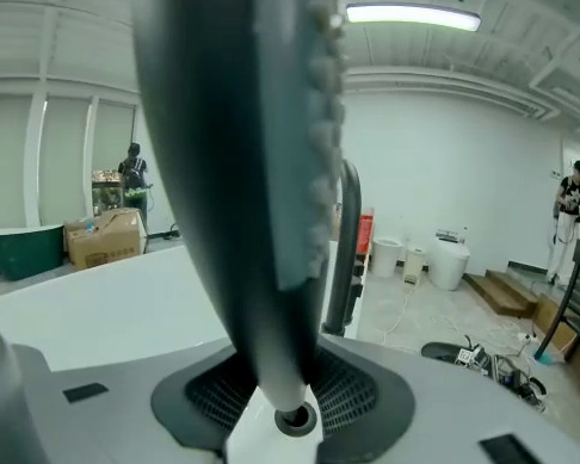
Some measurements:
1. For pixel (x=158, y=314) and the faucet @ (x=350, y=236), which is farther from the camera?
pixel (x=158, y=314)
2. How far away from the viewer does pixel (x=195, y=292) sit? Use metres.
0.786
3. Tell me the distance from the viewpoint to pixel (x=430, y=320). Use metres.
1.327
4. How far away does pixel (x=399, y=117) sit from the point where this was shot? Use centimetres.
239.5
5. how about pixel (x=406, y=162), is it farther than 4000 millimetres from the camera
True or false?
false
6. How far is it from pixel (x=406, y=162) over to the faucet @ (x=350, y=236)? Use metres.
3.038
